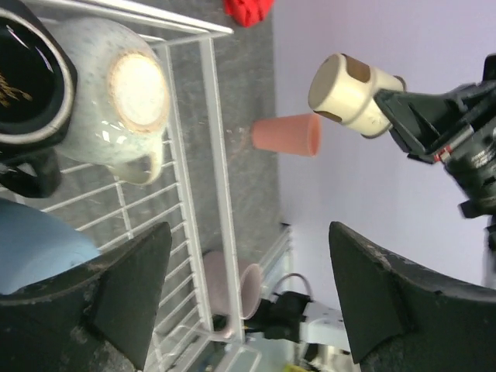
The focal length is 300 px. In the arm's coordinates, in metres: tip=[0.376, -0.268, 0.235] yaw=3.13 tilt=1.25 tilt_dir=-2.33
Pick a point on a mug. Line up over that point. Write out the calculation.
Mug: at (121, 106)
Going straight down, the gripper lands at: (8, 197)
Offset right in the picture ≈ 0.003 m
Offset up in the picture ≈ 0.064 m
Picture right, in the arm's axes = (cos(yaw), sin(yaw)) = (cos(3.13), sin(3.13)) = (-1.000, 0.012)
Picture up, in the arm's axes = (-sin(yaw), cos(yaw)) = (-0.012, -1.000)
Move = offset right * picture right + offset up * picture up = 0.003 * (-1.000, 0.012) + 0.064 * (-0.012, -1.000) = (-0.004, -0.064) m
Goal = tip + move = (0.376, -0.268) + (-0.004, -0.064) = (0.372, -0.332) m
Distance to move = sqrt((-0.004)^2 + (-0.064)^2) = 0.064 m
Lined up before moving (within 0.02 m)? 0.064 >= 0.02, so no
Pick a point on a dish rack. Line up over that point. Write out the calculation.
Dish rack: at (183, 329)
Going straight down, the gripper lands at: (8, 197)
Offset right in the picture ≈ 0.225 m
Offset up in the picture ≈ -0.242 m
Picture right, in the arm's axes = (cos(yaw), sin(yaw)) = (cos(3.13), sin(3.13)) = (-1.000, 0.012)
Picture up, in the arm's axes = (-sin(yaw), cos(yaw)) = (-0.012, -1.000)
Move = offset right * picture right + offset up * picture up = 0.225 * (-1.000, 0.012) + (-0.242) * (-0.012, -1.000) = (-0.222, 0.245) m
Goal = tip + move = (0.376, -0.268) + (-0.222, 0.245) = (0.154, -0.023) m
Distance to move = sqrt((-0.222)^2 + 0.245^2) = 0.331 m
Lined up before moving (within 0.02 m)? 0.331 >= 0.02, so no
